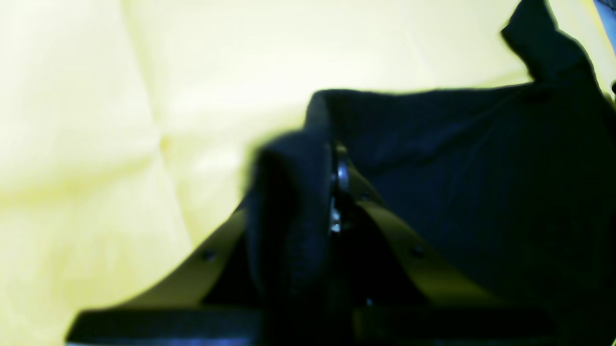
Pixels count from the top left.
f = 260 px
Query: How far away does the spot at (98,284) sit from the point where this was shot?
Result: 0.154 m.
